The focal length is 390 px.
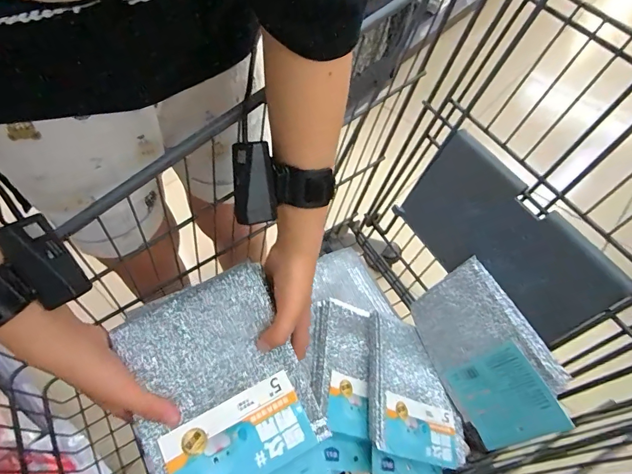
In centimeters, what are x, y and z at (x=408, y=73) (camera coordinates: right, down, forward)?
(12.1, -21.4, 51.2)

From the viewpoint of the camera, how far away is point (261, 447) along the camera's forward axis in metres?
0.338

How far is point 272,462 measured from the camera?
1.102 ft

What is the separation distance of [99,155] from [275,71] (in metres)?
0.239

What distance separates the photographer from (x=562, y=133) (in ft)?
1.447

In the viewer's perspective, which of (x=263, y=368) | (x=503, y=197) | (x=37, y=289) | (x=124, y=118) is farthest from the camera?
(x=503, y=197)

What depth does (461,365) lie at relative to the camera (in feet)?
1.708

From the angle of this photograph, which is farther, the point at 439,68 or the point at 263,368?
the point at 439,68

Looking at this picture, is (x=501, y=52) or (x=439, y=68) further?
(x=439, y=68)

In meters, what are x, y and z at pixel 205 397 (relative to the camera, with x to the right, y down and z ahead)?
(-0.098, 0.143, 0.347)

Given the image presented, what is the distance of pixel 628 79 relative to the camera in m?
0.368

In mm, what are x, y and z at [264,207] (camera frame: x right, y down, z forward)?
(-45, -26, 337)

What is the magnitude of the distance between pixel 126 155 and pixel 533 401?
0.544 m

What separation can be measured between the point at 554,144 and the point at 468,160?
0.096 meters

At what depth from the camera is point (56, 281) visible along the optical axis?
0.290m

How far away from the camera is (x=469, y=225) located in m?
0.524

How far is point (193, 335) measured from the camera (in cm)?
36.1

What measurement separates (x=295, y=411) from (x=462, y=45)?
1.520ft

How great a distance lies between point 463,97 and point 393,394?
0.386m

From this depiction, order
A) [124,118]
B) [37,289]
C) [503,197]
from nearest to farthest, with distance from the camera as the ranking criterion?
[37,289]
[124,118]
[503,197]

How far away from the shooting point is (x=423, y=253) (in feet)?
1.944

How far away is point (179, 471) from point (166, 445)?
0.91 inches

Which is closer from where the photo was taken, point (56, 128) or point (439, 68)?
point (56, 128)
